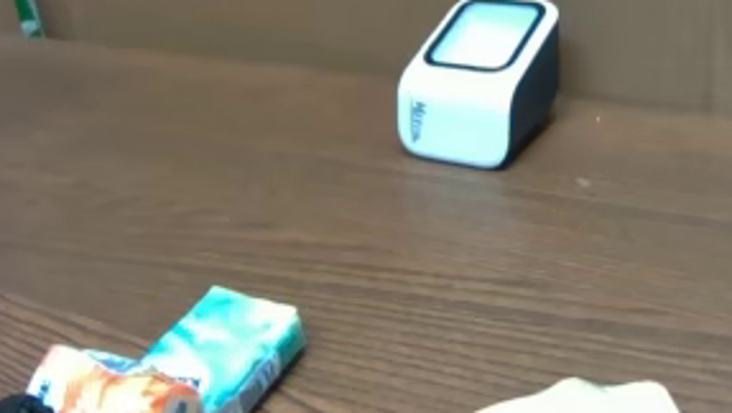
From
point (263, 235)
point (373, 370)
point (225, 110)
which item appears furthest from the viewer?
point (225, 110)

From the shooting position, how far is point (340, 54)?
0.791 metres

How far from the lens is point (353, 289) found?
466 millimetres

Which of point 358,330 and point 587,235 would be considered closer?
point 358,330

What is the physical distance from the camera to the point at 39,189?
638 millimetres

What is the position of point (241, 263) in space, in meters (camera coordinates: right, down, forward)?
(-0.072, 0.033, 0.506)

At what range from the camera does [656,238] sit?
464mm

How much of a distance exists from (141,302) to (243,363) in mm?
125

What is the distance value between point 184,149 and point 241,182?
0.292 feet

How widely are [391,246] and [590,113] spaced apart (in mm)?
223

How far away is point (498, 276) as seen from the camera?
455mm

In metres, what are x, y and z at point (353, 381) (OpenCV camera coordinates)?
(-0.004, 0.081, 0.400)

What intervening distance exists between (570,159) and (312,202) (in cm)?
17.9

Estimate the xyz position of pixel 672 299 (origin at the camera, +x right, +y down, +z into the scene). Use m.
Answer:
(0.157, 0.048, 0.413)

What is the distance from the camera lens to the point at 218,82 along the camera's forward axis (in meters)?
0.807

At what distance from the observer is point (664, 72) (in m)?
0.611

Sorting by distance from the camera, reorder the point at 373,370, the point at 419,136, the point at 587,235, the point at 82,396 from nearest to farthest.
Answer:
the point at 82,396 < the point at 373,370 < the point at 587,235 < the point at 419,136

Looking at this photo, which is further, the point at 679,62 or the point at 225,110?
the point at 225,110

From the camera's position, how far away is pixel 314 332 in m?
0.437

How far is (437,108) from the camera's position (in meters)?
0.570

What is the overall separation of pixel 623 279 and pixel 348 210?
190 mm

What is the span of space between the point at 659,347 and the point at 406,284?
0.142m

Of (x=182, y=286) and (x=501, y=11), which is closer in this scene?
(x=182, y=286)
